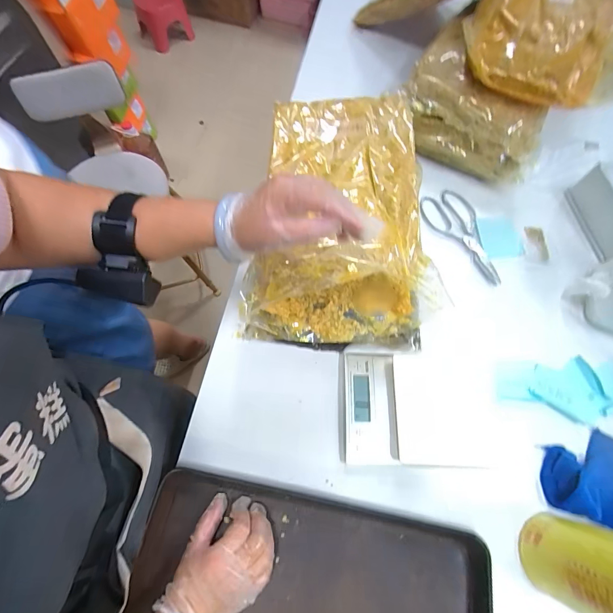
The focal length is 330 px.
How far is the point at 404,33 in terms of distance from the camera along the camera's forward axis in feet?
2.682

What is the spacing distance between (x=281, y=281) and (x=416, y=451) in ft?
0.974

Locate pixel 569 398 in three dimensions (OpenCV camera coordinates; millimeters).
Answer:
(383, 134, 486)

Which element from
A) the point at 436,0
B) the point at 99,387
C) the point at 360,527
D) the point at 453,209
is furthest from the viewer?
the point at 436,0

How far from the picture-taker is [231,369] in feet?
1.607

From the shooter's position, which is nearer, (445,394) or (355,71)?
(445,394)

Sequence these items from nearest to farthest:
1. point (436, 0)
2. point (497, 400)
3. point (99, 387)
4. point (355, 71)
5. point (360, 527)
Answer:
point (99, 387) < point (360, 527) < point (497, 400) < point (436, 0) < point (355, 71)

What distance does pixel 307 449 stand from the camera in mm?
451

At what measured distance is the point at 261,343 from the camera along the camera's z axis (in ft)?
1.649

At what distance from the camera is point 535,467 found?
0.456m

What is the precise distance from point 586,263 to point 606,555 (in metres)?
0.455

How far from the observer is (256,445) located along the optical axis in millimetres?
453

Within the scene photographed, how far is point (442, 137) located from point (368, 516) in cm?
63.1

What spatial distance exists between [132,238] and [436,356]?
424 millimetres

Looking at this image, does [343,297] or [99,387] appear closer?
[99,387]

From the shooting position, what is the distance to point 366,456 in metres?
0.444

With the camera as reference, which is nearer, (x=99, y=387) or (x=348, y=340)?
(x=99, y=387)

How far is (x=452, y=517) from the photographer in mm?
424

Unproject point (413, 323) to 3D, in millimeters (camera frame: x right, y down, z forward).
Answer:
(139, 22, 434)

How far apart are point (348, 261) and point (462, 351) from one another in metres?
0.246

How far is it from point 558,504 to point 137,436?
52.2cm

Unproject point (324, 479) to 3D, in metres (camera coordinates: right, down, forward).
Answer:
(0.024, 0.226, 0.437)

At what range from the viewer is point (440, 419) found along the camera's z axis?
477mm
